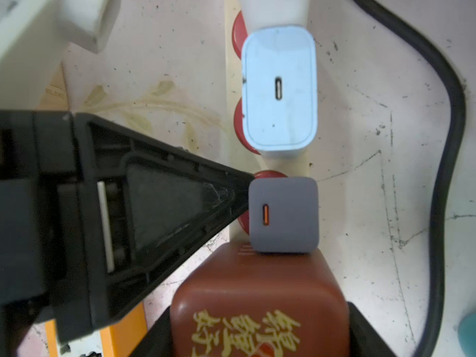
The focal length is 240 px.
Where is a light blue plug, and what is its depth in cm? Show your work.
Pixel: (277, 58)
Edge pixels: (242, 92), (316, 90)
Size in pixels = sqrt((316 - 242)^2 + (92 - 90)^2) = 74 px
Actual size ≈ 2.8 cm
Distance from the camera = focal length * actual size / size in pixels = 240 * 2.8 / 74 = 9.1 cm
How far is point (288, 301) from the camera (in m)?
0.070
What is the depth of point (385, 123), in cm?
15.2
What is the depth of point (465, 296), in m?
0.143
